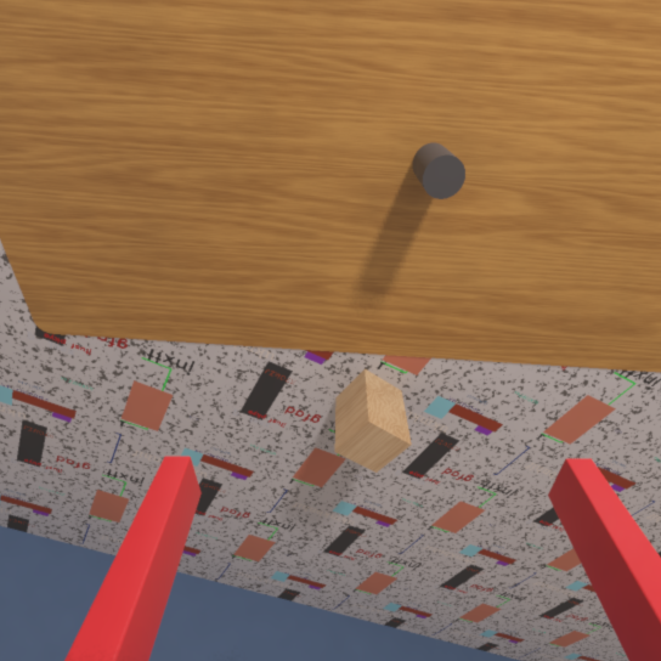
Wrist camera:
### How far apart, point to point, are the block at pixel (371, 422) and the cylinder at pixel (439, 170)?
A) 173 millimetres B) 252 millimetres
A

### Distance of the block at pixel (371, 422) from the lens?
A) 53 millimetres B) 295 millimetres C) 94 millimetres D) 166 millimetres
B

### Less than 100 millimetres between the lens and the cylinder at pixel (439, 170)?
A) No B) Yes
A

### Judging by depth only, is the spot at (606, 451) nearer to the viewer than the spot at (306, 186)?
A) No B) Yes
A

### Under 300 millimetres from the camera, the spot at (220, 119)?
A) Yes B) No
A

